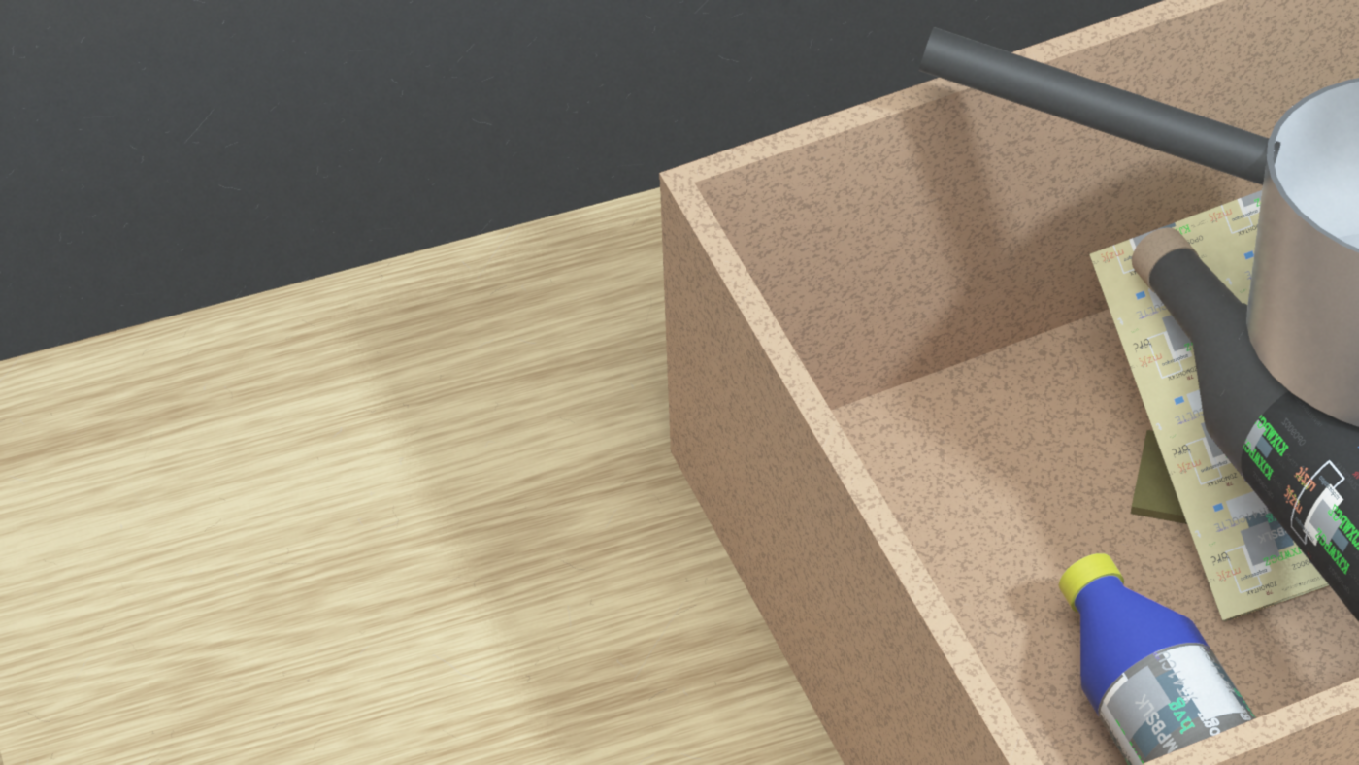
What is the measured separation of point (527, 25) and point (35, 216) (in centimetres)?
31.9

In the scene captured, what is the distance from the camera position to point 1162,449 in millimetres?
1708

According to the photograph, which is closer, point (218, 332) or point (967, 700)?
point (967, 700)

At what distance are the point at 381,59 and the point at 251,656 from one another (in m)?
0.460

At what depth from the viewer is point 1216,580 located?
1.689m

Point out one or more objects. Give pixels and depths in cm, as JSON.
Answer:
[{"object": "bottle", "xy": [1146, 667], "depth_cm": 160.4}]

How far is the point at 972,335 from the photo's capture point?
5.864 ft

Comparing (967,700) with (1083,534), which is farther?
(1083,534)

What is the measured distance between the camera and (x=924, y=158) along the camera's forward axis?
1657 millimetres

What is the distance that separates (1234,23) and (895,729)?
0.410 metres

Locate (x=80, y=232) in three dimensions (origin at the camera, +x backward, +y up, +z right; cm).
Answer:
(-203.9, 9.2, -36.6)

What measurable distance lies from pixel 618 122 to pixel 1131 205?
0.461m

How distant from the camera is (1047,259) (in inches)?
69.49

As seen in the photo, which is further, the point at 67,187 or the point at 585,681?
the point at 67,187

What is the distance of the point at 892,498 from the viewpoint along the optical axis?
174.7cm

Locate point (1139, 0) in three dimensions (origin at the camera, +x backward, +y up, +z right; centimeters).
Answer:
(-219.6, 25.1, 30.2)

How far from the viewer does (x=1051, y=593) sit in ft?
5.600

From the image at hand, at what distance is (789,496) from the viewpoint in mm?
1576
